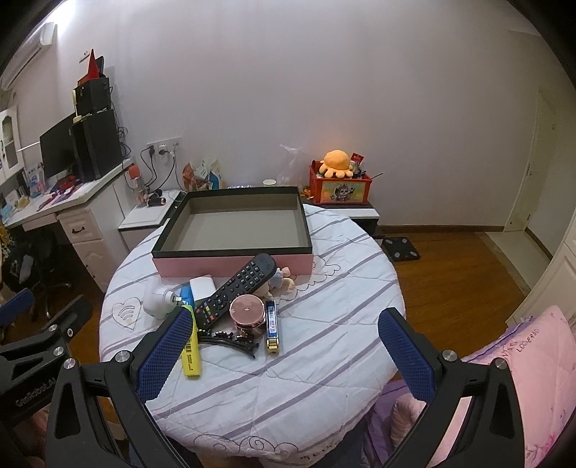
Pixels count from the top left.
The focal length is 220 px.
[request] Measure the straight-line distance from the round table @ x=324, y=346 to the empty pink box @ x=230, y=265. Measure in centimetres. Round it. Use a full sentence.
[reply] The straight-line distance between the round table @ x=324, y=346 and the empty pink box @ x=230, y=265 is 20 cm.
[request] Find the depth of the spot at pixel x=396, y=87. Measure in centimetres. Round it. Use a full sentence.
[reply] Looking through the camera, the spot at pixel x=396, y=87 is about 98 cm away.
[request] the depth at the round table @ x=324, y=346 (centimetres)? Round it. Use a full sentence.
[reply] The round table @ x=324, y=346 appears at a camera distance of 28 cm.
[request] Determine the distance from the spot at pixel x=189, y=424 to the spot at pixel x=97, y=203. Measure in centimetres. Round it. Use a full sentence.
[reply] The distance separating the spot at pixel x=189, y=424 and the spot at pixel x=97, y=203 is roughly 113 cm.
